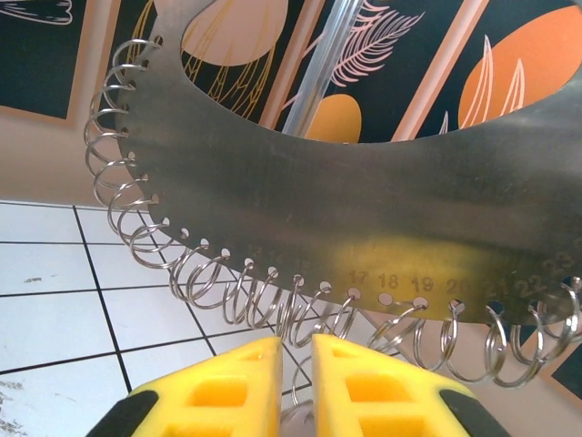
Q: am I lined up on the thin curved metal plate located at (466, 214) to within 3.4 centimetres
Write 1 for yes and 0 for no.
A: 0
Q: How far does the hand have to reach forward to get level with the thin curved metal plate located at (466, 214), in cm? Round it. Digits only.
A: 2
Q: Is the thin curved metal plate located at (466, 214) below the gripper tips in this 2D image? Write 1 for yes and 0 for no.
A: 0
